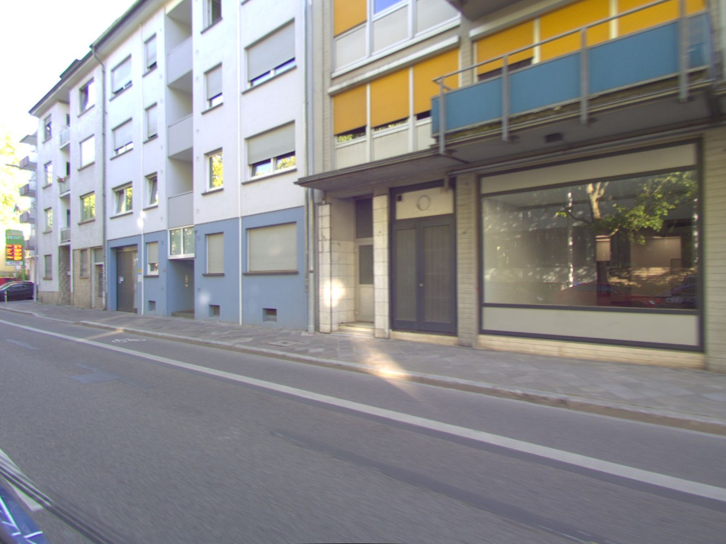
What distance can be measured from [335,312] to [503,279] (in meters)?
4.26

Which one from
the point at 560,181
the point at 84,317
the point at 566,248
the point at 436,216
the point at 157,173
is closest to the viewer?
the point at 560,181

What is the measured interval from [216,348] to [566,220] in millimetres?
10087

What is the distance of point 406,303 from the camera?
1013 centimetres

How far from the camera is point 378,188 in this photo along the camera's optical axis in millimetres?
10552

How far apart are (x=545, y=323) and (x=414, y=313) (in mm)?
2807

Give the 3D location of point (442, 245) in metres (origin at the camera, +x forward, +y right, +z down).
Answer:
(9.50, 1.65, -0.54)

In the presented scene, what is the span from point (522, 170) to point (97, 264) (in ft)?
72.8

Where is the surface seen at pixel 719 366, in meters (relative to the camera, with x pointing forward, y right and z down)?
(6.48, 5.03, 1.29)

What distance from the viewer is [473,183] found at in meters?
8.97

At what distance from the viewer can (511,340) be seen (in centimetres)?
855

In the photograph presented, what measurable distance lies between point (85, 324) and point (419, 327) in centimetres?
1376

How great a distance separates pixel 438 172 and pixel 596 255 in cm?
862

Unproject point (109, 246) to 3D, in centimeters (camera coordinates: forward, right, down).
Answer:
(2159, -1219, -117)

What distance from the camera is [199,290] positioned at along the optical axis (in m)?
15.9

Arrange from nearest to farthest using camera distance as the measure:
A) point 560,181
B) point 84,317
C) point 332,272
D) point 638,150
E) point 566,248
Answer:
1. point 638,150
2. point 560,181
3. point 332,272
4. point 566,248
5. point 84,317

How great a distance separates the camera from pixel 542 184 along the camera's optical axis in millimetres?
8236

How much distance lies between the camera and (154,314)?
18.3m

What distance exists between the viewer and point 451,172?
919 cm

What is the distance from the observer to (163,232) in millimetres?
17794

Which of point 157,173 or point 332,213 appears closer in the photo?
point 332,213

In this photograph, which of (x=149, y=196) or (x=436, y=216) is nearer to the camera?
(x=436, y=216)

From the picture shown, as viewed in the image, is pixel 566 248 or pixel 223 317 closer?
pixel 566 248
